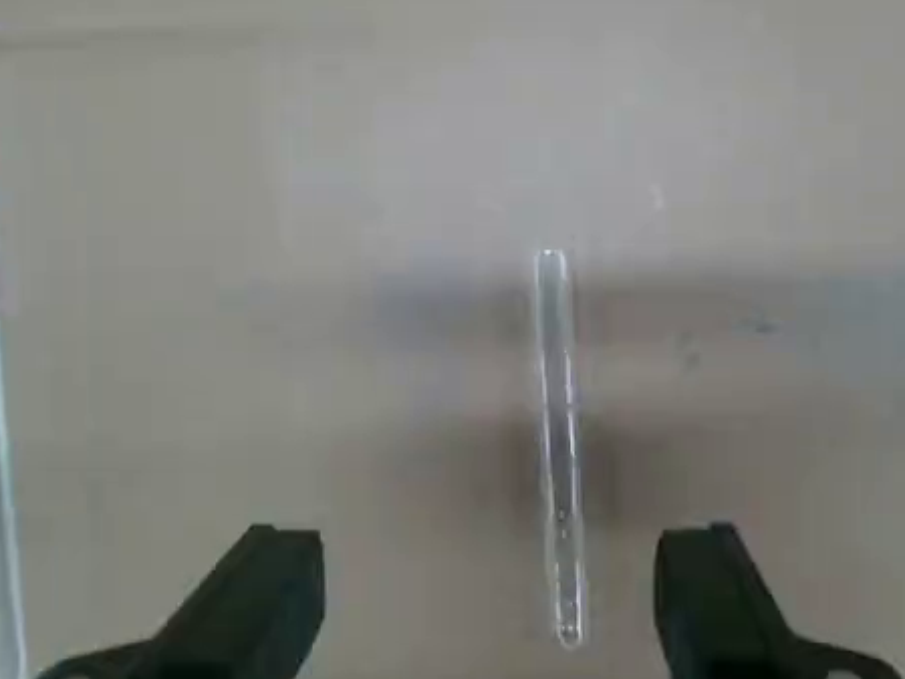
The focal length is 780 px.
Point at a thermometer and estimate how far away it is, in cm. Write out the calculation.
Location: (559, 446)
Edges: (550, 250), (569, 646)
Size in the image = √((569 - 550)² + (646 - 250)²) = 396 px
Actual size ≈ 18.3 cm
Distance from the camera = focal length · actual size / size in the image = 780 · 18.3 / 396 = 36.0 cm
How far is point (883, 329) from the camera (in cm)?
34.2
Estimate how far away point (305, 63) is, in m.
0.339
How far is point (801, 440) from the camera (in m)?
0.347
